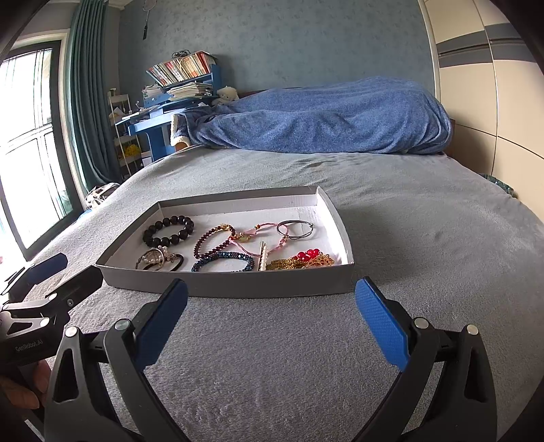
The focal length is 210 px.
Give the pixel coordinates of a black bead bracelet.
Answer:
[168,231]

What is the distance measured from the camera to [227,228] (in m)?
0.302

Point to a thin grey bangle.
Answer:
(294, 230)

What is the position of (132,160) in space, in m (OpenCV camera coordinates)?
(-1.459, -0.663, 1.815)

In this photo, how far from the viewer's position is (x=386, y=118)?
0.708m

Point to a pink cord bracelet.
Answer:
[258, 238]

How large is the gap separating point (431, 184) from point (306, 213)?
1.249ft

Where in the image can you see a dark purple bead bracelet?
(213, 240)

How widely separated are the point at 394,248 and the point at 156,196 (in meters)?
0.535

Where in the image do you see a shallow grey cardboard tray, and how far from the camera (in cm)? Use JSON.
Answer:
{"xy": [238, 287], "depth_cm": 18.2}

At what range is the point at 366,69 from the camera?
48.15 inches

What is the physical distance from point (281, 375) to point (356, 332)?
7.0 cm

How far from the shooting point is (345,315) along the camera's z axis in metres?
0.162

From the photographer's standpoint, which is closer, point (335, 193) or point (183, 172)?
point (335, 193)

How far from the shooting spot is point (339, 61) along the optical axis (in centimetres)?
123.7

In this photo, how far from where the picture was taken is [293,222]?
11.94 inches

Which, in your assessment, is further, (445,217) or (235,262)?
(445,217)

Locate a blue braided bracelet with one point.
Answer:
[223,262]

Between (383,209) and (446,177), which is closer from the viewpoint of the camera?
(383,209)

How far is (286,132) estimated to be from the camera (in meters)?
0.867

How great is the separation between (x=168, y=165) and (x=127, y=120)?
1.069 metres

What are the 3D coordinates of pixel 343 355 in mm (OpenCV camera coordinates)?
(56, 100, 129)

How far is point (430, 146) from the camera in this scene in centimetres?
65.9
